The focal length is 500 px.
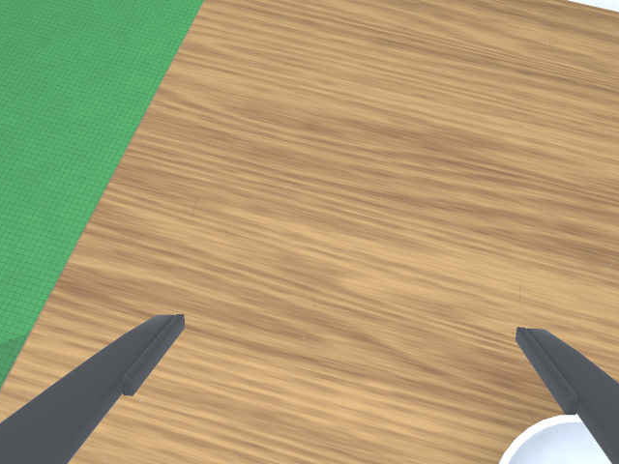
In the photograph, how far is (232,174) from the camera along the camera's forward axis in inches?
11.18

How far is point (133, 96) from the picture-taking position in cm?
147.9

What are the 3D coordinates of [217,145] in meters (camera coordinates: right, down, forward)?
(-0.053, -0.050, 0.292)

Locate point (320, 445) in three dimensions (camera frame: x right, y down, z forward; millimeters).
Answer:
(5, 96, 227)

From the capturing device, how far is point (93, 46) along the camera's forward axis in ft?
5.092

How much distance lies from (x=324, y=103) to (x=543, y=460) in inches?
8.63

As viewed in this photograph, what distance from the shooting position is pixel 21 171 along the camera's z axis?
54.18 inches

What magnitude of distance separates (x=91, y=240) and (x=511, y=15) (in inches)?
11.75

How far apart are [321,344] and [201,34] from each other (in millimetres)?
211

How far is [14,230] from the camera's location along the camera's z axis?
130.7cm

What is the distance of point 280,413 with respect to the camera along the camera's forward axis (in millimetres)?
233

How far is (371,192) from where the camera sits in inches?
11.00

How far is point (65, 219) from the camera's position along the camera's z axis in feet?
4.328

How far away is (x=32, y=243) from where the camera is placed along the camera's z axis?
4.243 feet

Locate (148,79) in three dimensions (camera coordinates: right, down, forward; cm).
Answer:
(-47.0, -44.6, 150.3)

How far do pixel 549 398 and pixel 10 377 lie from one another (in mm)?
253

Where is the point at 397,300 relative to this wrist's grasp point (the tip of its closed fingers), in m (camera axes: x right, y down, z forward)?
(0.033, 0.007, 0.111)

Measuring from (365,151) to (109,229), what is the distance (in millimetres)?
146

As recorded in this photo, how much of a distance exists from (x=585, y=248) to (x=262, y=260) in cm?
17.3
